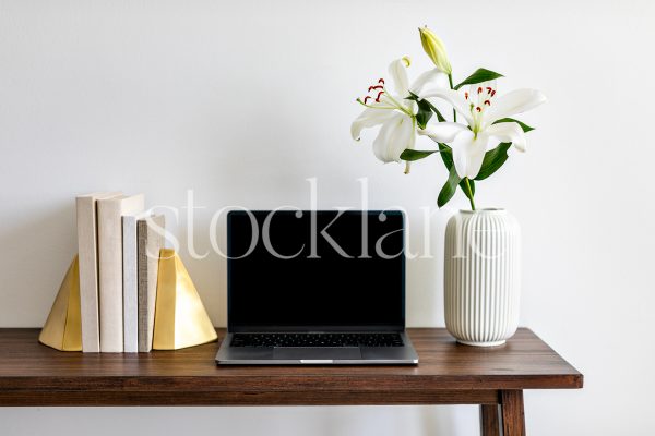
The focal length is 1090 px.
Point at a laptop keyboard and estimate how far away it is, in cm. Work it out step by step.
Pixel: (318, 341)
Edge pixels: (230, 343), (401, 339)
Span in pixels = √((401 - 230)² + (343 - 339)²) = 171 px
Actual span ≈ 28.3 cm
Depth = focal length · actual span / span in pixels = 1090 · 28.3 / 171 = 180.4 cm
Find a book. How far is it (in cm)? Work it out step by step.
Pixel: (88, 267)
Edge pixels: (88, 194), (90, 352)
Span in pixels = √((90 - 88)² + (352 - 194)²) = 158 px
Actual span ≈ 25.6 cm
Depth = focal length · actual span / span in pixels = 1090 · 25.6 / 158 = 176.6 cm
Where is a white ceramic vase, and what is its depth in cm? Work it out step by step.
Pixel: (481, 277)
Edge pixels: (481, 346), (483, 209)
Span in pixels = √((483 - 481)² + (346 - 209)²) = 137 px
Actual span ≈ 22.5 cm
Depth = focal length · actual span / span in pixels = 1090 · 22.5 / 137 = 179.0 cm
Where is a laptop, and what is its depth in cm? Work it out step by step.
Pixel: (314, 288)
Edge pixels: (227, 288), (404, 290)
Span in pixels = √((404 - 227)² + (290 - 288)²) = 177 px
Actual span ≈ 30.1 cm
Depth = focal length · actual span / span in pixels = 1090 · 30.1 / 177 = 185.4 cm
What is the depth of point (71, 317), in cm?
180.3
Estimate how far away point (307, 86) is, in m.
1.933
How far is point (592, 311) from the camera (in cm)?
197.1
